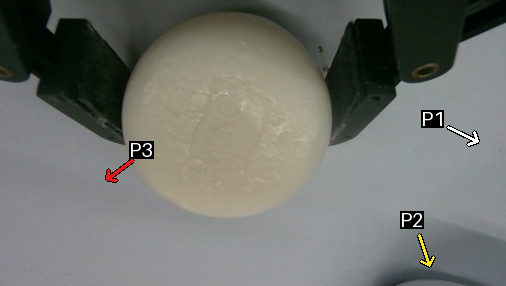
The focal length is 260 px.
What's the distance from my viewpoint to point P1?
Point P1 sits about 0.123 m away.
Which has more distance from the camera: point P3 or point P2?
I'd go with point P2.
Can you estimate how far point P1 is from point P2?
Roughly 0.085 m in a straight line.
